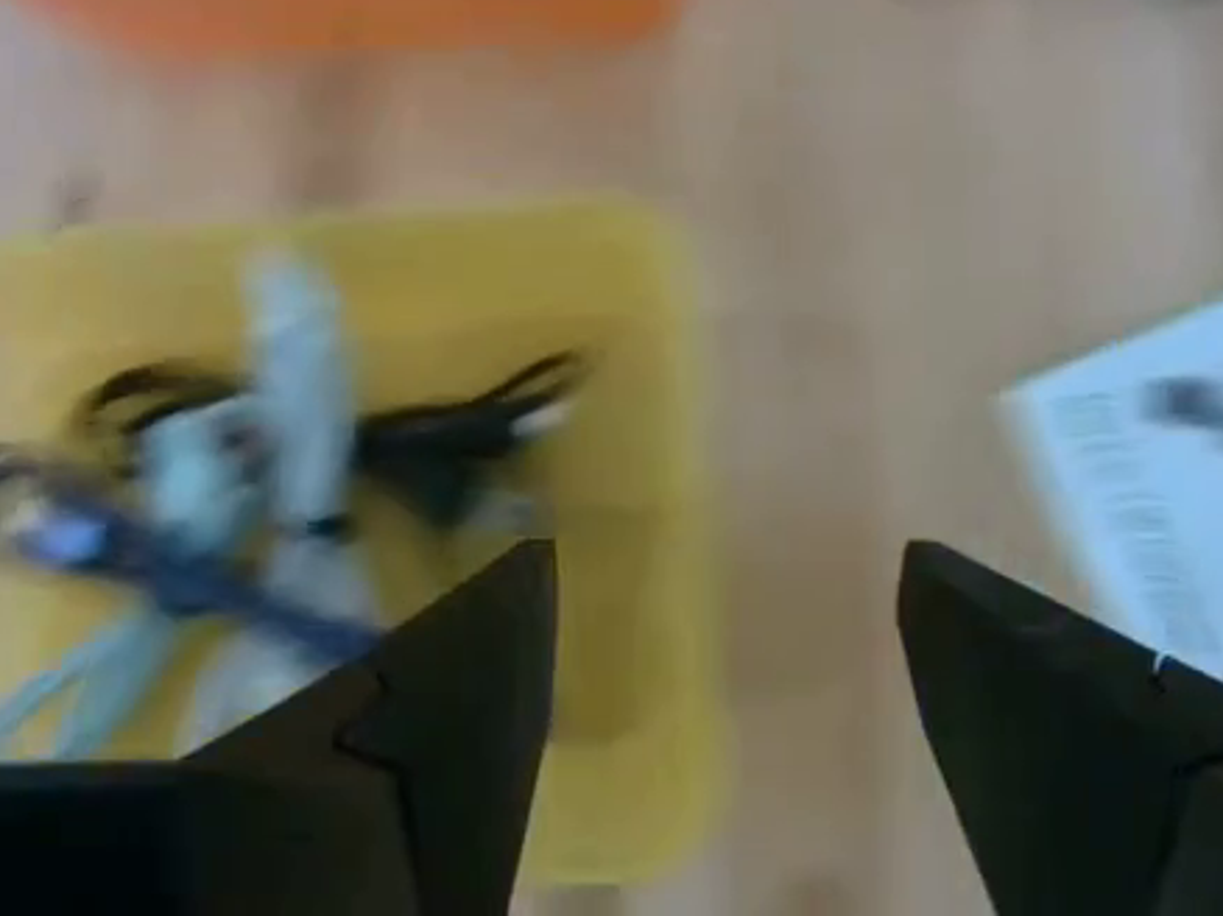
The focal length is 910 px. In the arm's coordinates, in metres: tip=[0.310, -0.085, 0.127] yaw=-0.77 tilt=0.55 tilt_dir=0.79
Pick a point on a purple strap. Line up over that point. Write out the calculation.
Purple strap: pixel (107, 548)
Going straight down, the gripper lands at: (687, 592)
Error right in the image ≈ -0.131 m
Error up in the image ≈ 0.009 m
Image right, in the arm's axes = (cos(yaw), sin(yaw)) = (cos(-0.77), sin(-0.77)) = (0.718, -0.696)
Image up, in the arm's axes = (-sin(yaw), cos(yaw)) = (0.696, 0.718)
Move = error right · image right + error up · image up = -0.131 · (0.718, -0.696) + 0.009 · (0.696, 0.718) = (-0.088, 0.098) m
Goal = tip + move = (0.310, -0.085) + (-0.088, 0.098) = (0.222, 0.013) m
Length of the move = √((-0.088)² + 0.098²) = 0.132 m
Lined up before moving (within 0.02 m)? 0.132 ≥ 0.02, so no
